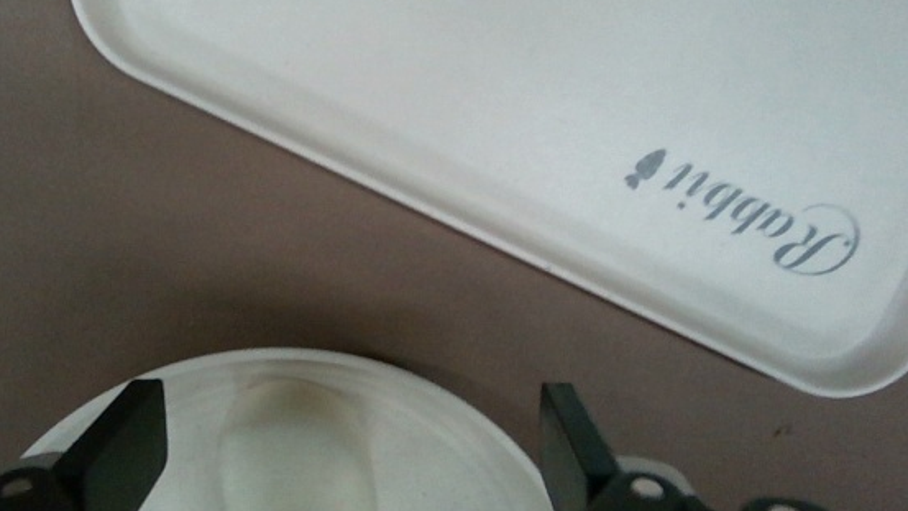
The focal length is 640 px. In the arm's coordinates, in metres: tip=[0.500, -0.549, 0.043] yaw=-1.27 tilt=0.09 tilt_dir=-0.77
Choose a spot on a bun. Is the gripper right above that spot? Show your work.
Bun: at (298, 487)
Going straight down, the gripper lands at: (351, 376)
Offset right in the image: about -0.016 m
Offset up in the image: about -0.024 m
Image right, in the arm's axes = (cos(yaw), sin(yaw)) = (cos(-1.27), sin(-1.27)) = (0.296, -0.955)
Image up, in the arm's axes = (-sin(yaw), cos(yaw)) = (0.955, 0.296)
Move = offset right * image right + offset up * image up = -0.016 * (0.296, -0.955) + (-0.024) * (0.955, 0.296) = (-0.028, 0.008) m
Goal = tip + move = (0.500, -0.549) + (-0.028, 0.008) = (0.472, -0.541) m
Distance to move = sqrt((-0.028)^2 + 0.008^2) = 0.029 m
Lined up (within 0.02 m)? 0.029 >= 0.02, so no
